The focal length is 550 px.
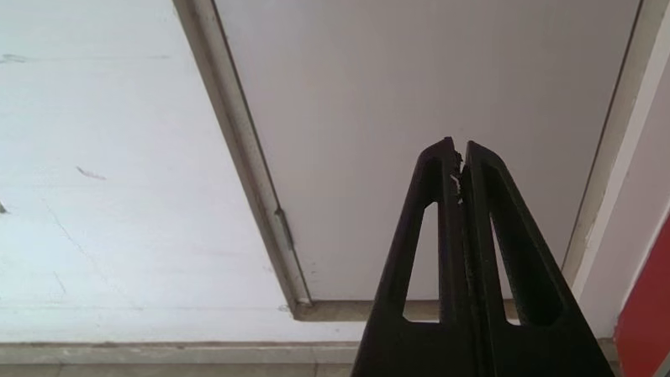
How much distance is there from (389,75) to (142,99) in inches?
12.92

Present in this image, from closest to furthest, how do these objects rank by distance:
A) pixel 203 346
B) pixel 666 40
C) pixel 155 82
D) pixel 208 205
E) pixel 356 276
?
1. pixel 666 40
2. pixel 155 82
3. pixel 208 205
4. pixel 356 276
5. pixel 203 346

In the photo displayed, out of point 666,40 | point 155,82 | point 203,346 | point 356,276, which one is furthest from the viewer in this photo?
point 203,346

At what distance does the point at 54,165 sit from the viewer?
0.880 metres

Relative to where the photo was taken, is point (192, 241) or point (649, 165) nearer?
point (649, 165)

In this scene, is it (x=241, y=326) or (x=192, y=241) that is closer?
(x=192, y=241)

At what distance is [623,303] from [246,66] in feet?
2.684

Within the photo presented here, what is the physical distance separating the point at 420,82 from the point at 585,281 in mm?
538

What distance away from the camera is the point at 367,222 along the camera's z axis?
3.154 feet

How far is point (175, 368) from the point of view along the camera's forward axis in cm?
134.2

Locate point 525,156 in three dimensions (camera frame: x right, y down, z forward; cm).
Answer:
(29.2, -4.9, 80.4)

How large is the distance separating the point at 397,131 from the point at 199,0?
311mm

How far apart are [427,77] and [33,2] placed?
0.470 m

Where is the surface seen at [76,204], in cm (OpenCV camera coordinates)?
(-41.1, 2.5, 94.7)

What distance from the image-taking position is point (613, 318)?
1057 millimetres

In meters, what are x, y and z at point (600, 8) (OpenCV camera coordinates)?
(0.317, -0.216, 0.613)

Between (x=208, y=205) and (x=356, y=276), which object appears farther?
(x=356, y=276)

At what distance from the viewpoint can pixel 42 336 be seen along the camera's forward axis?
133.2 centimetres

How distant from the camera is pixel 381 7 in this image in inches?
25.61

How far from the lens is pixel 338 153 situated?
840 mm

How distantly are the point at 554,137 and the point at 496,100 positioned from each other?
11.6 centimetres

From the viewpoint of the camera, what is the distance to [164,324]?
4.071 feet

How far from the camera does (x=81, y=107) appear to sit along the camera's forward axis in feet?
2.570
